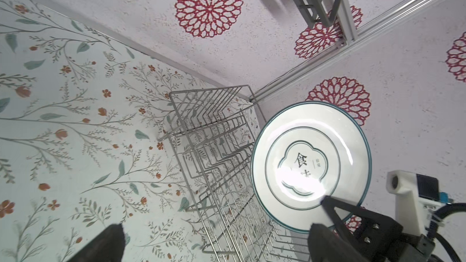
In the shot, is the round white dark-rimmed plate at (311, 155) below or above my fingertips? above
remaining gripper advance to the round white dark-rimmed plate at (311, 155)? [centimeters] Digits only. 17.7
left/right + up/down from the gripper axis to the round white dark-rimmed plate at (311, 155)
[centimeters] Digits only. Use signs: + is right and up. (14.5, -8.2)
